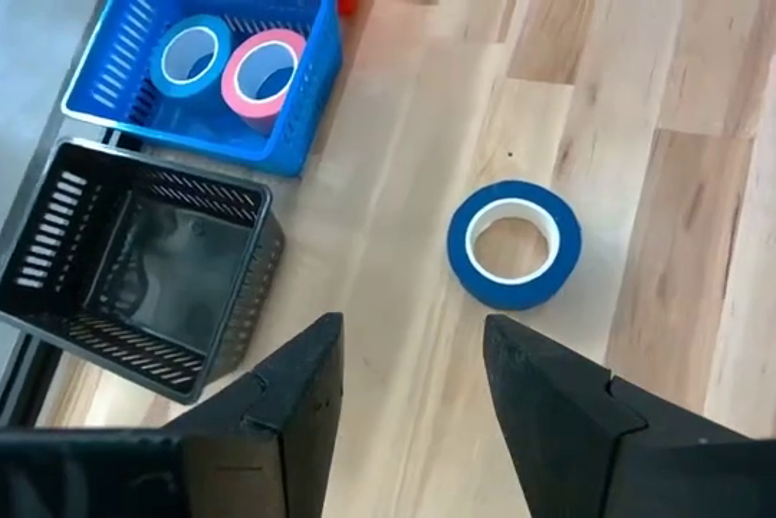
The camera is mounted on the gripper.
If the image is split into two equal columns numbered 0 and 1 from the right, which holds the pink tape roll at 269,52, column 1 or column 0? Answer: column 1
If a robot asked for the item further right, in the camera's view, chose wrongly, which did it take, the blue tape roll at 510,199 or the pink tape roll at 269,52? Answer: the pink tape roll
